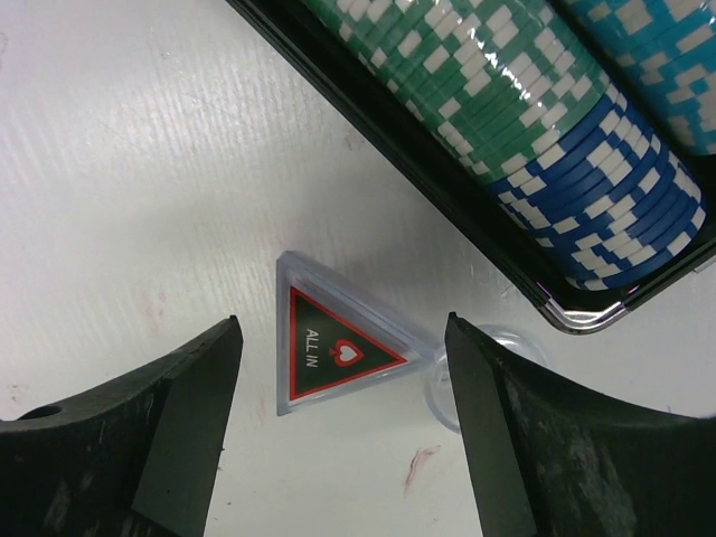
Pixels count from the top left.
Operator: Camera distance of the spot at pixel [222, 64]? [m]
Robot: Around 0.146 metres.
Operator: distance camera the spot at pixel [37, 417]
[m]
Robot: Somewhere near 0.071 metres.
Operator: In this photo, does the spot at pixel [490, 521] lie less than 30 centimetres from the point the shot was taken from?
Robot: yep
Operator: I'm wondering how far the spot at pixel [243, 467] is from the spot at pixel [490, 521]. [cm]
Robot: approx 14.5 centimetres
